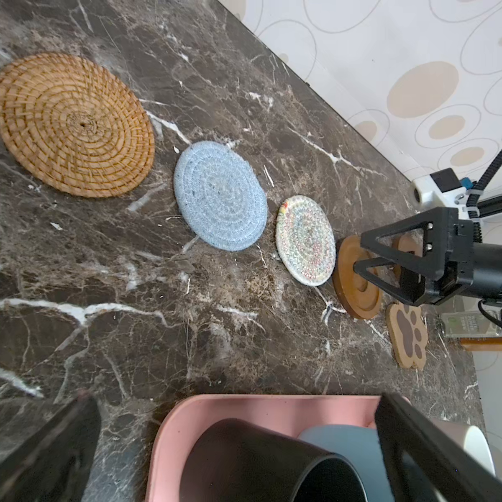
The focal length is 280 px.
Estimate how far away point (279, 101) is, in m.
0.382
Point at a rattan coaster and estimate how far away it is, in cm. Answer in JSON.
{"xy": [73, 124], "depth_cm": 20.5}
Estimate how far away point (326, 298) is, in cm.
35.0
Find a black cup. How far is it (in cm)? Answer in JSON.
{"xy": [246, 464], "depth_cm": 16.9}
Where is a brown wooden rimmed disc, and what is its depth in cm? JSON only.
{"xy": [357, 293], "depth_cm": 37.9}
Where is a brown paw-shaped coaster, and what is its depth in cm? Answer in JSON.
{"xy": [405, 323], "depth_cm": 45.4}
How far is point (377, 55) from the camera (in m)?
0.437
